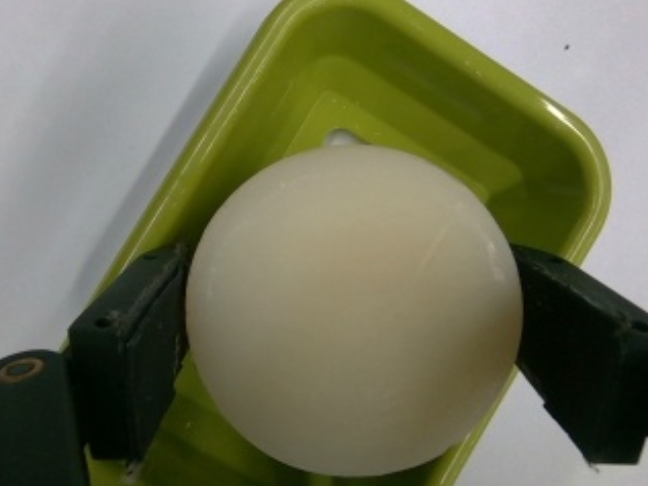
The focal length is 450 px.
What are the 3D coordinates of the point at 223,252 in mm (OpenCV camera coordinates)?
(-17, 2, 76)

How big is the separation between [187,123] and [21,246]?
0.059 m

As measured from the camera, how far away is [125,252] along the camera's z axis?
0.087 meters

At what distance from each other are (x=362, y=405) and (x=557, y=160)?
78mm

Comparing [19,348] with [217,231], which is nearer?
[217,231]

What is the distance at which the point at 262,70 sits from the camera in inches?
3.85

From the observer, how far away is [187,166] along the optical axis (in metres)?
0.096

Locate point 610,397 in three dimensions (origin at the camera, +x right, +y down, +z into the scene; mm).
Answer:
(44, 24, 69)

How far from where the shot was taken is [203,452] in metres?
0.123

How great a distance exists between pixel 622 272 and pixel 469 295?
0.334ft

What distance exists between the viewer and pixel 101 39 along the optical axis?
0.125 meters

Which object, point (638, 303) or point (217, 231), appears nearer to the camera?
point (217, 231)

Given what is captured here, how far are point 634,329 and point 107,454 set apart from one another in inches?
3.23

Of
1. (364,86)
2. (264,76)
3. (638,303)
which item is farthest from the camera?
(638,303)

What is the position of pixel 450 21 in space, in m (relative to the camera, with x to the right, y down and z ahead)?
(0.039, -0.069, 0.139)

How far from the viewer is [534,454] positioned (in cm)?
14.4

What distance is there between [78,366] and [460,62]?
0.099 metres

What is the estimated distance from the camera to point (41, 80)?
0.124 meters

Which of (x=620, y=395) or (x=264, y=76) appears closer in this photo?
(x=620, y=395)

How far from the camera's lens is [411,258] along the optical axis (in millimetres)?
75

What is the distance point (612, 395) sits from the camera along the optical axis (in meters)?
0.069

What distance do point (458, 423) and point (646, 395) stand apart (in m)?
0.029

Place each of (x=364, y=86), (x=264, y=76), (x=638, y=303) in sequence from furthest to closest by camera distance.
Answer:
(x=638, y=303) > (x=364, y=86) > (x=264, y=76)
